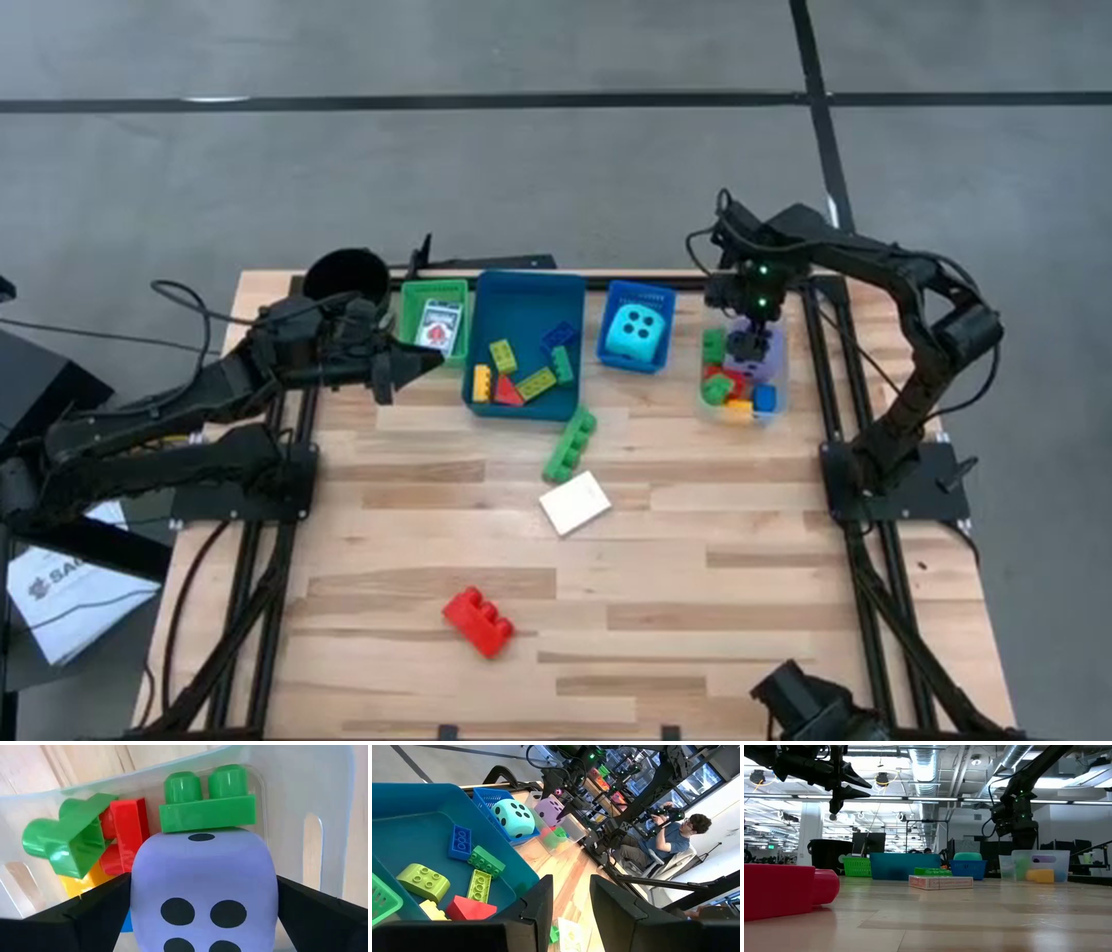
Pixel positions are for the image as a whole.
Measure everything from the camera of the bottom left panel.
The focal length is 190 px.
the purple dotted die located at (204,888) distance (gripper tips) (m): 0.02
